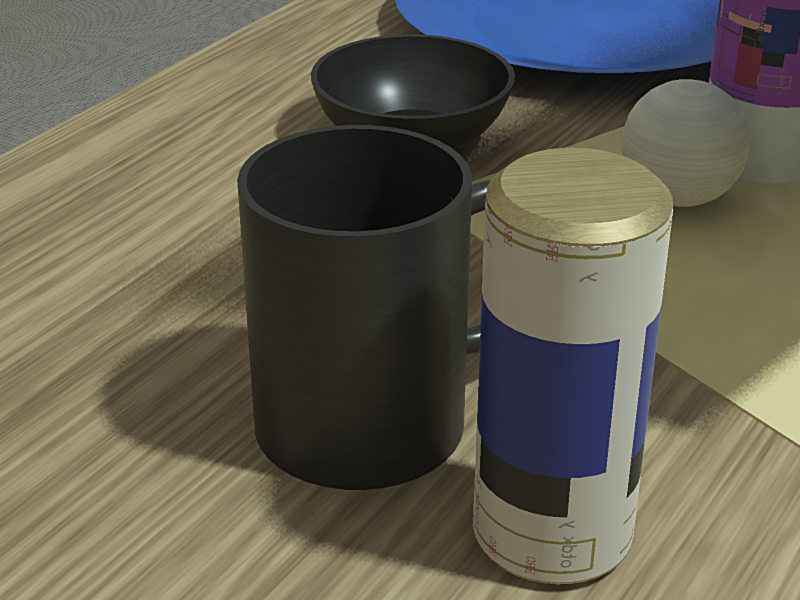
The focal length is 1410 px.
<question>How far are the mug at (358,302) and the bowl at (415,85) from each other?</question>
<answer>~31.6 cm</answer>
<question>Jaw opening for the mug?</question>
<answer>~7.5 cm</answer>
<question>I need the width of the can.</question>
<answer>~5.2 cm</answer>
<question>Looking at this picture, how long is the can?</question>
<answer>~13.8 cm</answer>
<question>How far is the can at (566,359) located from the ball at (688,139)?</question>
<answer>~25.0 cm</answer>
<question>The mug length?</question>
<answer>~12.8 cm</answer>
